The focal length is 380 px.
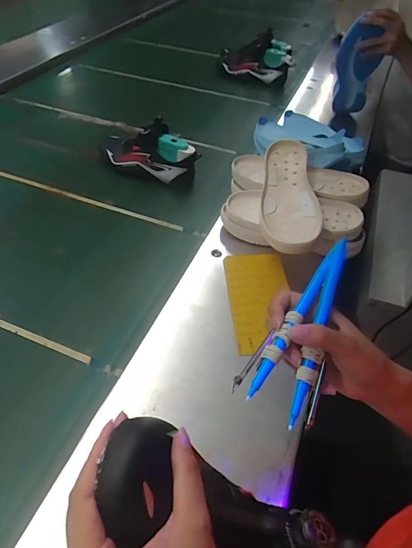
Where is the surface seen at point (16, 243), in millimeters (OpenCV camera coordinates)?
(-346, -57, 686)

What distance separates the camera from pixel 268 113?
1.101 metres

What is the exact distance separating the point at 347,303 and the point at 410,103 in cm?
51.4

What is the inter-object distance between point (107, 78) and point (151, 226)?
73.8 cm

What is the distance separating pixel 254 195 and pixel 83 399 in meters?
0.436

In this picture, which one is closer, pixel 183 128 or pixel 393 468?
pixel 393 468

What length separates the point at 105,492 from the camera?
0.672 feet

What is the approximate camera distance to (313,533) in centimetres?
25.1

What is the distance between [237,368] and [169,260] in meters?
0.269

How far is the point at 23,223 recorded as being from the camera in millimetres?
717

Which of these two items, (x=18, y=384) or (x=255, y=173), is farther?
(x=255, y=173)

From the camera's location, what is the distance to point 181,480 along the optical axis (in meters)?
0.223

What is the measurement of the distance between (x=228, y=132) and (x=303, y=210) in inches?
29.20

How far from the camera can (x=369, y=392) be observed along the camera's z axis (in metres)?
0.330

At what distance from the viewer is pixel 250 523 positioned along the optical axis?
24.6cm

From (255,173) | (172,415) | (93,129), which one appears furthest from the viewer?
(93,129)

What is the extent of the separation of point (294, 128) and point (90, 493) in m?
0.866

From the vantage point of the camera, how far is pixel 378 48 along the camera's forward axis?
0.819 meters

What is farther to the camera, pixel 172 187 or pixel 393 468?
pixel 172 187

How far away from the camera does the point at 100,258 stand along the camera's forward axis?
2.232 ft

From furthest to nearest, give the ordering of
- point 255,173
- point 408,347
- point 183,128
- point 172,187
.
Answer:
1. point 183,128
2. point 172,187
3. point 255,173
4. point 408,347

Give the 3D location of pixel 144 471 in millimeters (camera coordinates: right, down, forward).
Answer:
(-35, 113, 214)

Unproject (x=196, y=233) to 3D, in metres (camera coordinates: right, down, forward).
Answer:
(-0.018, -0.076, 0.710)
